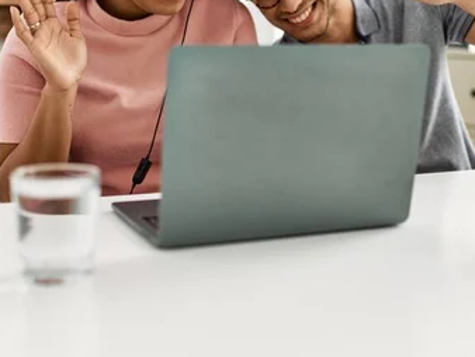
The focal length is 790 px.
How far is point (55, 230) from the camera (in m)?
0.719
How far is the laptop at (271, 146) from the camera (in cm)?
82.1
